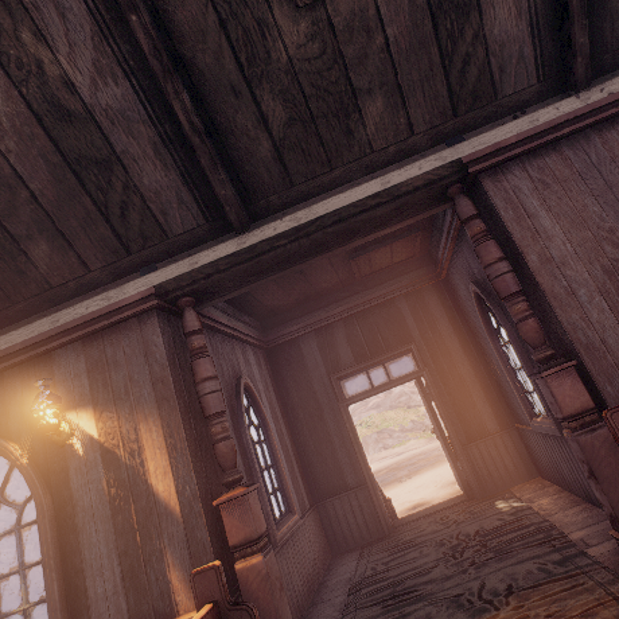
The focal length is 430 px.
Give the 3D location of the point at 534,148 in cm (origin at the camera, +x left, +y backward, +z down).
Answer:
(-239, -431, -171)

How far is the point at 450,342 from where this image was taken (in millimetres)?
8000

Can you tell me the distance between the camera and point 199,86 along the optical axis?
165 inches

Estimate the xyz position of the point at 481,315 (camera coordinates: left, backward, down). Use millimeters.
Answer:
(-2635, -6480, 73)

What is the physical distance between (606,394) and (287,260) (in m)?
3.45

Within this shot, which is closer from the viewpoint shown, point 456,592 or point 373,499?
point 456,592

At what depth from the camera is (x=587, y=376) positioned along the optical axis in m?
3.91

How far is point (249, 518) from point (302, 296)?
459cm

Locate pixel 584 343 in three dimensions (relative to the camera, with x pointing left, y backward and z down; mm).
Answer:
(-2560, -3901, 308)

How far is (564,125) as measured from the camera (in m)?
4.29

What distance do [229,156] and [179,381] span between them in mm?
2491

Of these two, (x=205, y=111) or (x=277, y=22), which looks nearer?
(x=277, y=22)

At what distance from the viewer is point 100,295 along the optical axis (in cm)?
499

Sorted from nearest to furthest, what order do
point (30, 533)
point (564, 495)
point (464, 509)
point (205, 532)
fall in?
point (205, 532)
point (564, 495)
point (464, 509)
point (30, 533)

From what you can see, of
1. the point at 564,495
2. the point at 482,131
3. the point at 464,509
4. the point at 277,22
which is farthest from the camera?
the point at 464,509

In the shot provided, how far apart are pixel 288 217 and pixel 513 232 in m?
2.37

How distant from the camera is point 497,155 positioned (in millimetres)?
4377

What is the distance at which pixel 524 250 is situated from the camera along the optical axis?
4180mm

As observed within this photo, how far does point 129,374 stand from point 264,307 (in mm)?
3533

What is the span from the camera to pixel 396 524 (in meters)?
7.83

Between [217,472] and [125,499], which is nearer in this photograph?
[125,499]

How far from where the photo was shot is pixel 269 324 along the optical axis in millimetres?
8767

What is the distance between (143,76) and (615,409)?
489cm
